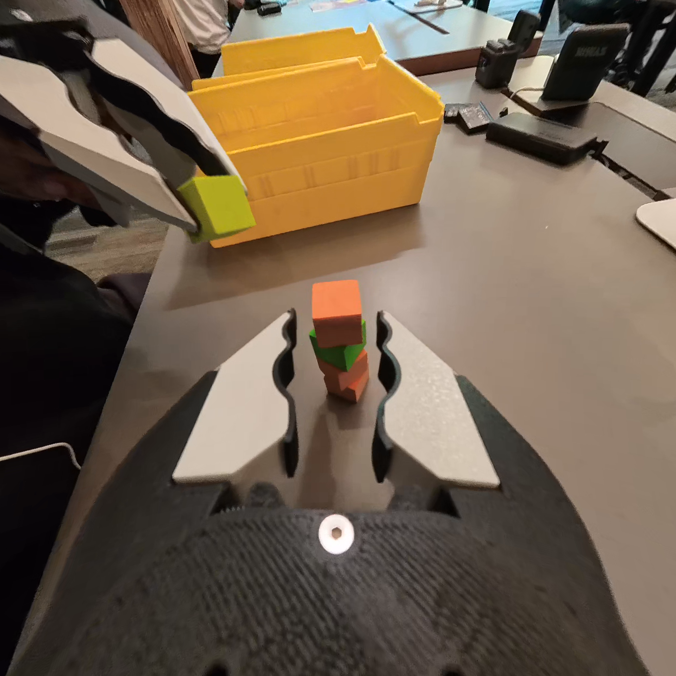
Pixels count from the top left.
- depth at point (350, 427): 211 millimetres.
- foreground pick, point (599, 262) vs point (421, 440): Point (421, 440).
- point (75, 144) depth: 120 millimetres.
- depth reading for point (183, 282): 320 millimetres.
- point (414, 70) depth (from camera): 641 millimetres.
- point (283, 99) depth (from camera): 402 millimetres.
